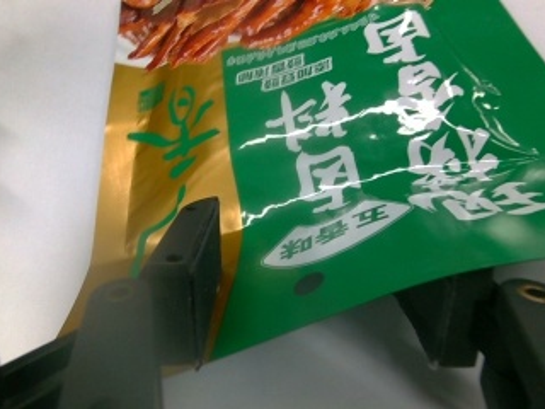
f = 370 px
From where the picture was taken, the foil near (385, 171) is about 9.4 cm away.
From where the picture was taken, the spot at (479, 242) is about 7.3 cm away.
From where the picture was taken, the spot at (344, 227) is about 8.9 cm away.
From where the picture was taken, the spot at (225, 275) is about 9.4 cm away.
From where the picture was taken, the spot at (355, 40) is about 12.3 cm away.
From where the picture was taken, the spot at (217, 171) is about 11.0 cm away.
